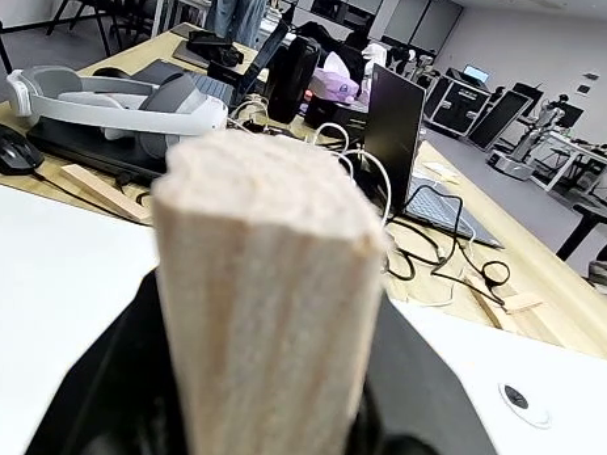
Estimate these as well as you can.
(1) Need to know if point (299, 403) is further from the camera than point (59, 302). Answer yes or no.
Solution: No.
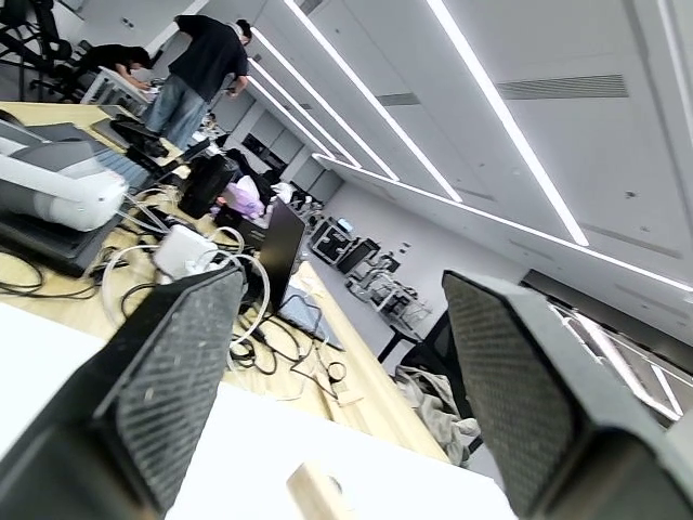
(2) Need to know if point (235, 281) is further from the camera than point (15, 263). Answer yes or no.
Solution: No.
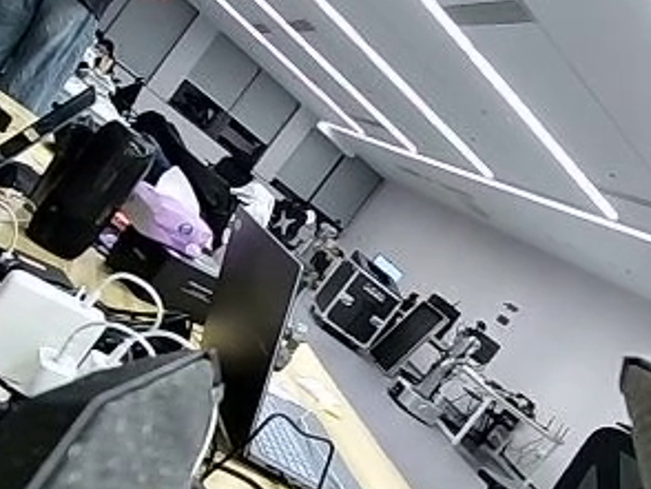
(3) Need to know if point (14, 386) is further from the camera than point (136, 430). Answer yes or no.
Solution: Yes.
